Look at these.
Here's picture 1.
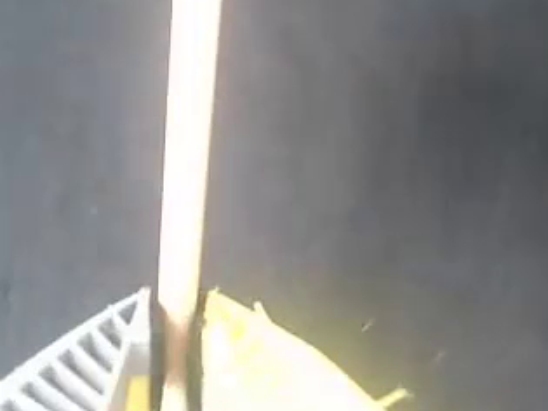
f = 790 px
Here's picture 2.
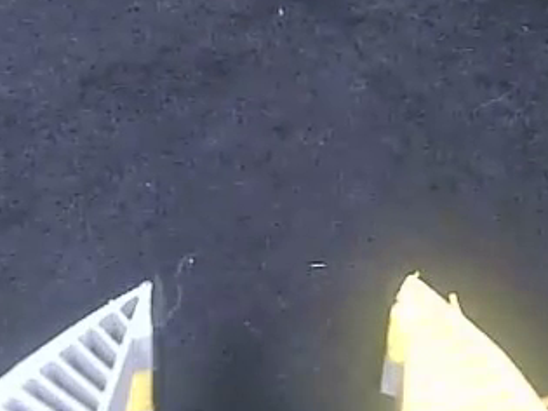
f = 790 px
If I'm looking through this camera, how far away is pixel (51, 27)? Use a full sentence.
Pixel (51, 27) is at a depth of 0.162 m.

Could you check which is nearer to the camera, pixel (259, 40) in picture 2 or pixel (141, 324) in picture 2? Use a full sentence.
Between pixel (259, 40) in picture 2 and pixel (141, 324) in picture 2, the one that comes first in depth is pixel (141, 324) in picture 2.

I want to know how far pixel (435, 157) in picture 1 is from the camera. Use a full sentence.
The camera depth at pixel (435, 157) in picture 1 is 0.192 m.

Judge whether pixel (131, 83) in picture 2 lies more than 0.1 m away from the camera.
yes

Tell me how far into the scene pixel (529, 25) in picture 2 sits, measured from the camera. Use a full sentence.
From the lens, pixel (529, 25) in picture 2 is about 0.180 m away.

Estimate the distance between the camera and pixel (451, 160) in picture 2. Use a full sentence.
Relative to the camera, pixel (451, 160) in picture 2 sits at a depth of 0.174 m.

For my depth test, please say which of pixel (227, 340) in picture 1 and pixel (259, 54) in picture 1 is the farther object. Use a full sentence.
Comparing how far pixel (227, 340) in picture 1 and pixel (259, 54) in picture 1 are from the camera, the farther is pixel (259, 54) in picture 1.

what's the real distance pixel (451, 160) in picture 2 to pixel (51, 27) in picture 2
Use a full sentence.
Pixel (51, 27) in picture 2 lies at a distance from pixel (451, 160) in picture 2 of about 0.090 m.

